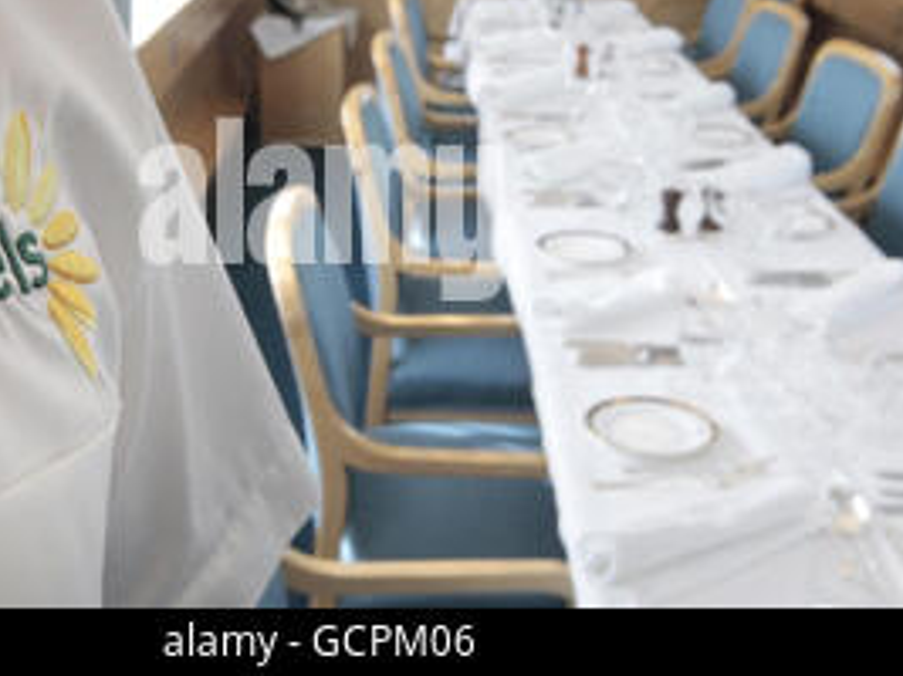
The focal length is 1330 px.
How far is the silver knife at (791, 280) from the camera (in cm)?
246.3
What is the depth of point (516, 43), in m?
4.992
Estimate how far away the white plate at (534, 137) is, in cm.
367.0
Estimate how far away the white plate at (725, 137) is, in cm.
358.0
